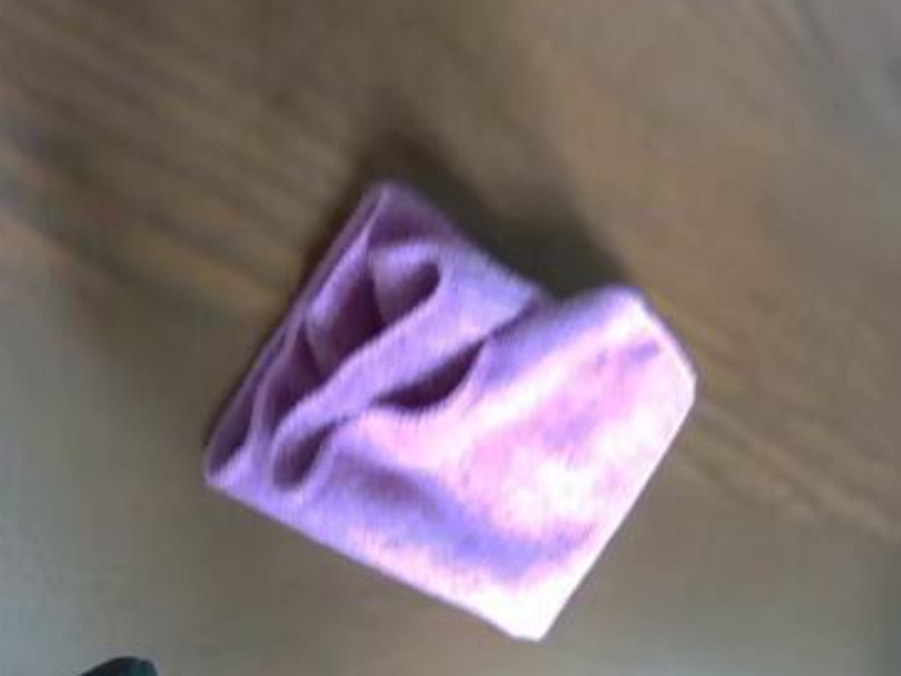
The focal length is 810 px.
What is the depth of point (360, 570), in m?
0.282
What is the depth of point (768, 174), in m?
0.381
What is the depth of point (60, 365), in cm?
21.7
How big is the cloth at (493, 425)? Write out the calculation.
Real size ≈ 13.9 cm
Opposite edges: (286, 318), (635, 499)
Size in pixels = √((635 − 286)² + (499 − 318)²) = 393 px
